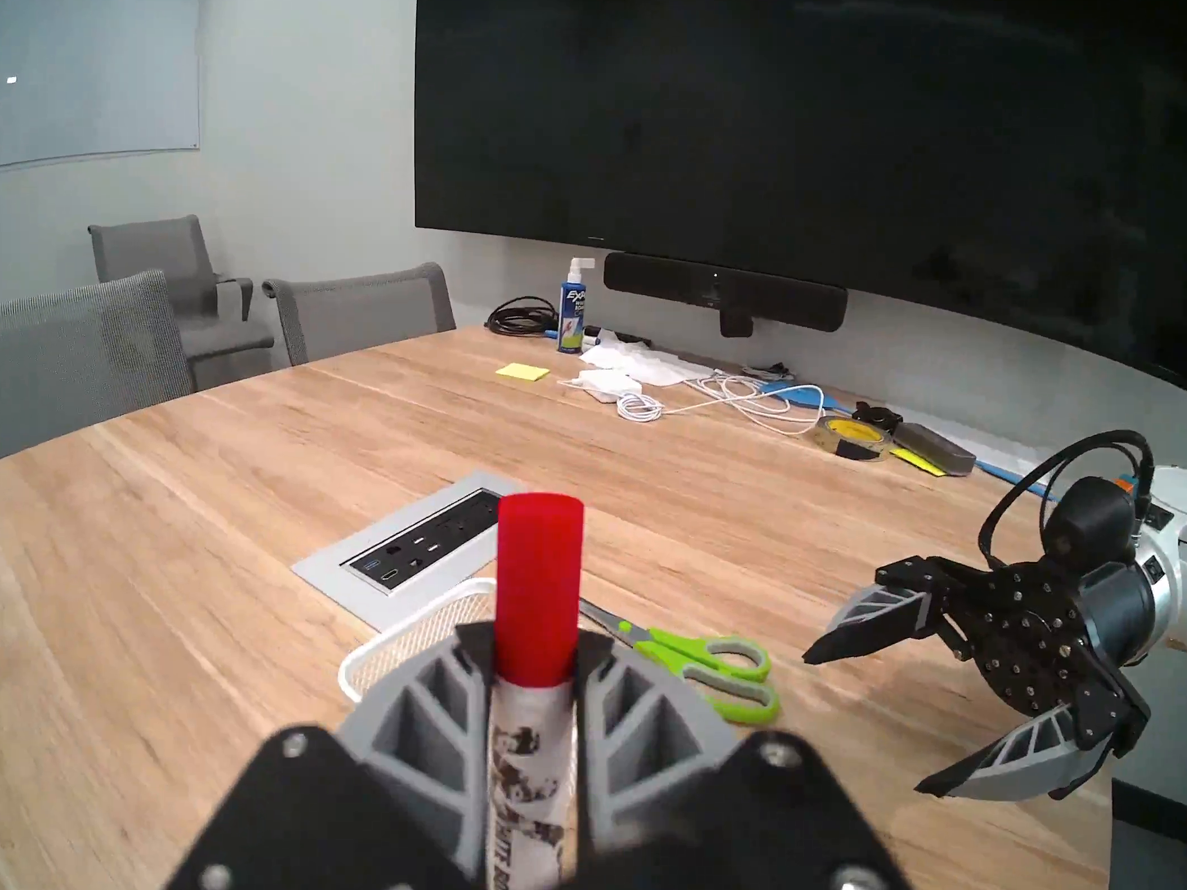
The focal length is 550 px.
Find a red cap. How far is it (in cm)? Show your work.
Location: (540, 525)
Opposite edges: (534, 687), (542, 492)
Size in the image = sqrt((542 - 534)**2 + (687 - 492)**2) = 195 px
Actual size ~ 3.8 cm
Distance from the camera = focal length * actual size / size in the image = 550 * 3.8 / 195 = 10.7 cm
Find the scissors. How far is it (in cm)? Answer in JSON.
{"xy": [690, 657], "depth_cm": 37.8}
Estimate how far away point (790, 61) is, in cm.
78.1
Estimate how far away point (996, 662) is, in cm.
25.4
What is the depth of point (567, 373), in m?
1.001
